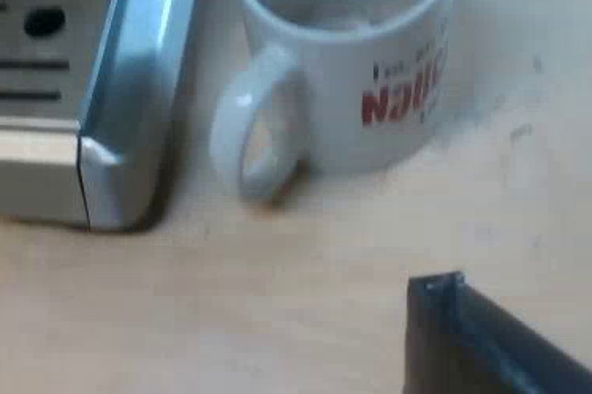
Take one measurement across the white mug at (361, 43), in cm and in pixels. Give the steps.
Physical span ~ 8.1 cm
Opposite edges: (245, 28), (446, 54)
Apparent span = sqrt((446 - 245)**2 + (54 - 28)**2) = 203 px
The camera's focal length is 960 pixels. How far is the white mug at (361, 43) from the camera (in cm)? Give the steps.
Distance from the camera = focal length * physical span / apparent span = 960 * 8.1 / 203 = 38.3 cm
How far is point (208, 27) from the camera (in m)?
0.483
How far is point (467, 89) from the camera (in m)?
0.438
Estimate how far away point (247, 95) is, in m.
0.357
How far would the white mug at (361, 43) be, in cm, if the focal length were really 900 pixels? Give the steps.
Distance from the camera = focal length * physical span / apparent span = 900 * 8.1 / 203 = 35.9 cm
